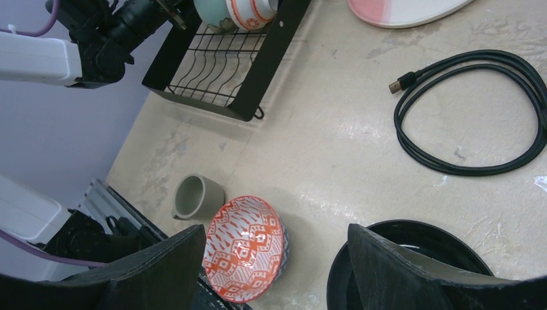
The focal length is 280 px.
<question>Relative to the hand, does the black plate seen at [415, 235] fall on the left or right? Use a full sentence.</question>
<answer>From the hand's current position, the black plate is to the right.</answer>
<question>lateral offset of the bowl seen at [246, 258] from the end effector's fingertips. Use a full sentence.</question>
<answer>Measured sideways from the fingers, the position of the bowl seen at [246, 258] is 3.9 centimetres to the left.</answer>
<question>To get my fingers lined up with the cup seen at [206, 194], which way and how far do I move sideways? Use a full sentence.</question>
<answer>Lining my fingers up with the cup seen at [206, 194] takes a sideways move of 9.6 centimetres to the left.</answer>
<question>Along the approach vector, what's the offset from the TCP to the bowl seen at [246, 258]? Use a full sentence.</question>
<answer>The along-axis distance from the fingertips to the bowl seen at [246, 258] works out to 9.9 centimetres.</answer>
